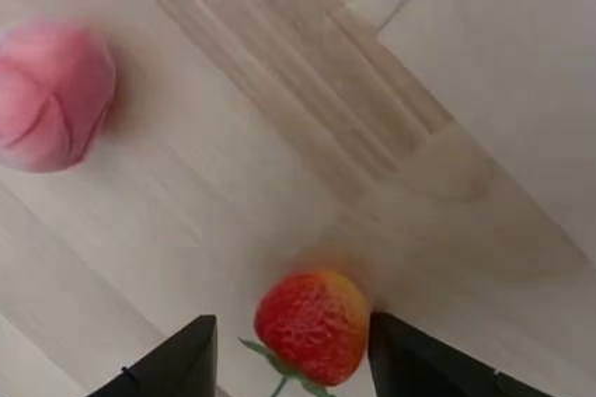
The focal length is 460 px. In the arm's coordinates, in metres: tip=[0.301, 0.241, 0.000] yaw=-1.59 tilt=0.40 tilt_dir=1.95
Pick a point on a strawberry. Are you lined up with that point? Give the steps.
Strawberry: pixel (313, 326)
Where the gripper would land: (292, 332)
Gap right in the picture: about 0.007 m
Gap up in the picture: about 0.011 m
Picture right, in the arm's axes = (cos(yaw), sin(yaw)) = (cos(-1.59), sin(-1.59)) = (-0.019, -1.000)
Picture up, in the arm's axes = (-sin(yaw), cos(yaw)) = (1.000, -0.019)
Move = gap right * picture right + gap up * picture up = 0.007 * (-0.019, -1.000) + 0.011 * (1.000, -0.019) = (0.011, -0.007) m
Target = tip + move = (0.301, 0.241) + (0.011, -0.007) = (0.312, 0.234) m
Length of the move = sqrt(0.011^2 + (-0.007)^2) = 0.013 m
Lined up (within 0.02 m)? 0.013 < 0.02, so yes
